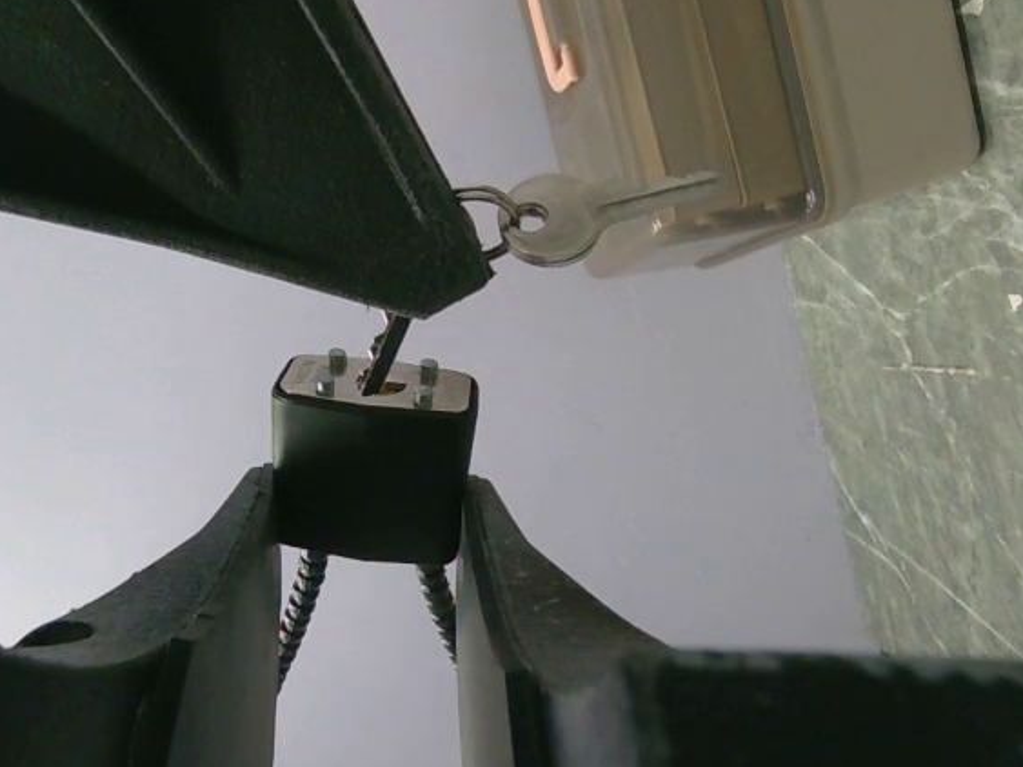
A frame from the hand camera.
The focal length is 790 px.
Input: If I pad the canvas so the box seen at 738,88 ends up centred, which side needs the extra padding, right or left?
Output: right
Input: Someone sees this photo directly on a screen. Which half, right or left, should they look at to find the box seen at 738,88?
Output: right
